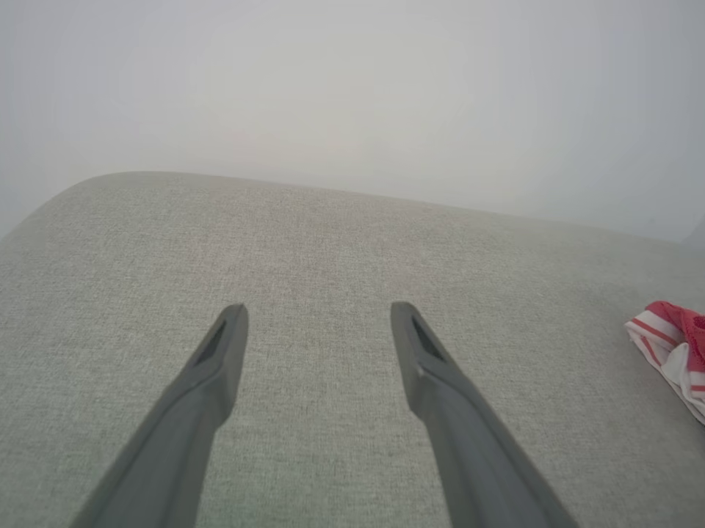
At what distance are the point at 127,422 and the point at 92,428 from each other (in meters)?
0.02

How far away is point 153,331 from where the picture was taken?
0.710ft

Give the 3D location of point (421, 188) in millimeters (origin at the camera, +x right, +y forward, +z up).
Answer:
(117, 622, 130)

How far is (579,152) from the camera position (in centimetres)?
60.1

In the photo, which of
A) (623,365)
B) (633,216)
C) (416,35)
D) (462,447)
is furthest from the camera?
(633,216)

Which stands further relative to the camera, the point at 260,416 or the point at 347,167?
the point at 347,167

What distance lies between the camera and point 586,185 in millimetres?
643

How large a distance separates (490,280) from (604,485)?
5.74 inches

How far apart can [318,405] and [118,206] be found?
10.88 inches

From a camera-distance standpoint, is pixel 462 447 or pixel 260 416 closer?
pixel 462 447

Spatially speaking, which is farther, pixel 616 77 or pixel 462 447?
pixel 616 77

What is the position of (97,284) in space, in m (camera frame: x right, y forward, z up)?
(-0.183, 0.241, -0.015)

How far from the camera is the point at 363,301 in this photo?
0.26m

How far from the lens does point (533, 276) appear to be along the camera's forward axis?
306mm

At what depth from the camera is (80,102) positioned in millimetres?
477

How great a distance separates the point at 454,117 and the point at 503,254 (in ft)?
1.01

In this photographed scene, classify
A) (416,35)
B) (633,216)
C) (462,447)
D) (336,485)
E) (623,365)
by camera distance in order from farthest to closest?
1. (633,216)
2. (416,35)
3. (623,365)
4. (336,485)
5. (462,447)

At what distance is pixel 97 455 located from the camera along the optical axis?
0.16 metres

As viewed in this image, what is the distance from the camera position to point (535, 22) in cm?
46.5

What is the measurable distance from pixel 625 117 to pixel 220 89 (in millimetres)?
619

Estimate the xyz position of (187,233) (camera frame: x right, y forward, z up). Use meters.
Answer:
(-0.143, 0.299, 0.027)

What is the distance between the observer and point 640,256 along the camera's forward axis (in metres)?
0.36

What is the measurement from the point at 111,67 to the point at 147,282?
39.9cm
